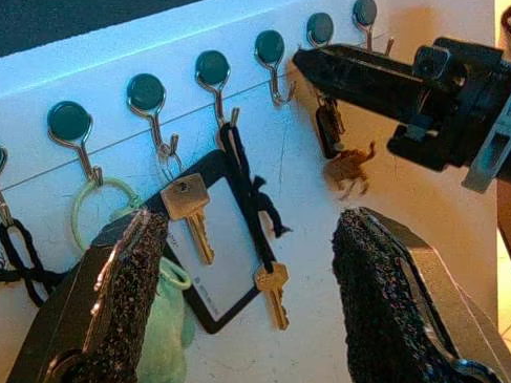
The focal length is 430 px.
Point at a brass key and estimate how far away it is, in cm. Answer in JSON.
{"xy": [185, 198], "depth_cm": 23.8}
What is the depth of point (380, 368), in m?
0.08
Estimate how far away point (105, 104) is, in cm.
22.2
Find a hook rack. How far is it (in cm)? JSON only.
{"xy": [269, 44], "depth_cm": 26.0}
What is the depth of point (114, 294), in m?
0.08
